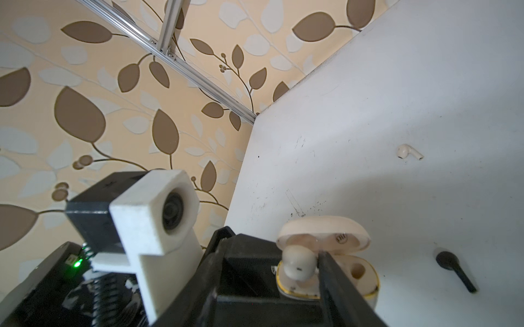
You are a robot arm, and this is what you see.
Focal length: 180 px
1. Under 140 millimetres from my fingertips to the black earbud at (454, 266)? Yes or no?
no
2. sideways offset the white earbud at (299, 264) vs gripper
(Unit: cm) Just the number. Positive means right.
1.7
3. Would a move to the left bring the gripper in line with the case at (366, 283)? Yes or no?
no
